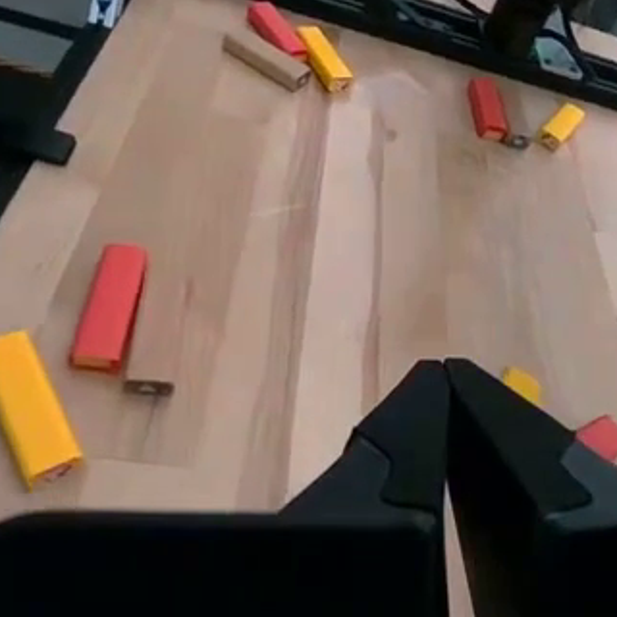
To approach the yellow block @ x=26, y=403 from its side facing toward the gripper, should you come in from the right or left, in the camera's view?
Right
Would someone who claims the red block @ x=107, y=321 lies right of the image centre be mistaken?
Yes
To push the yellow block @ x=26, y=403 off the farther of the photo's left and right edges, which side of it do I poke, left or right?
Left
